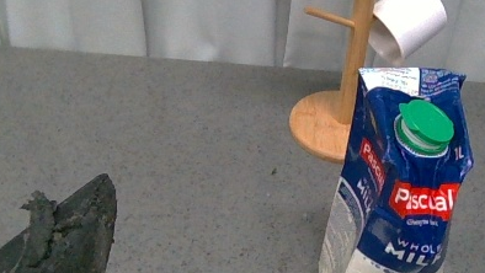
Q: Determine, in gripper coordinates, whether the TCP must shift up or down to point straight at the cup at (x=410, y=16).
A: Move the gripper down.
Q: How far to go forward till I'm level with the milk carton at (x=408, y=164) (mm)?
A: Estimated 139 mm.
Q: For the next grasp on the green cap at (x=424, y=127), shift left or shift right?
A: Confirmed: right.
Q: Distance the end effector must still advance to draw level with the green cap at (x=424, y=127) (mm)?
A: Approx. 150 mm.
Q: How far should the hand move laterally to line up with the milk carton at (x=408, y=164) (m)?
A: 0.065 m right.
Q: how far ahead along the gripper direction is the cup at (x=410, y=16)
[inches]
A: 15.9 in.
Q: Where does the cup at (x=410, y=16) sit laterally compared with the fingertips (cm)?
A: Close to 13.3 cm right.
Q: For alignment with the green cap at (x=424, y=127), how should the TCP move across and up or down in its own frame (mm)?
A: Move 74 mm right and 80 mm down.
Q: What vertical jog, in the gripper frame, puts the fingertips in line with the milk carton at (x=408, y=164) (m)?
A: Move the gripper 0.097 m down.
